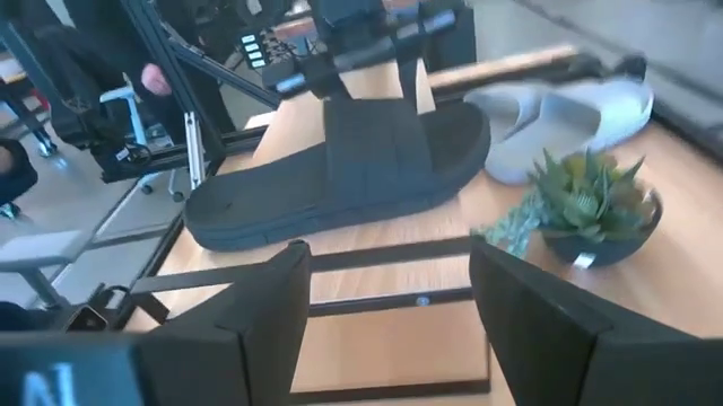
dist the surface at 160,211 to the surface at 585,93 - 94.6 inches.
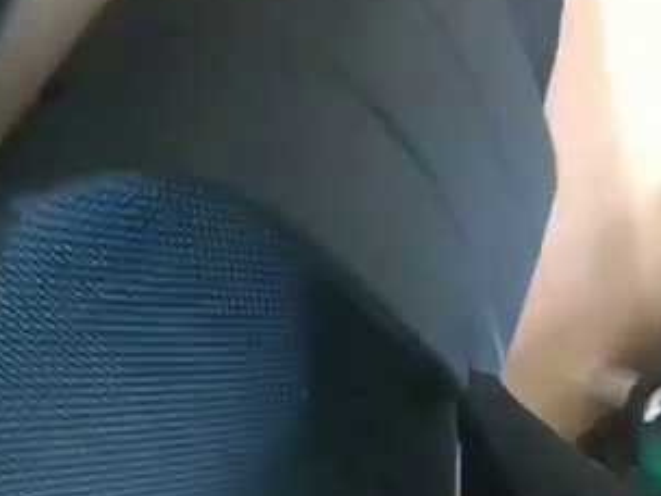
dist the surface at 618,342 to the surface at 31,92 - 8.8 inches.
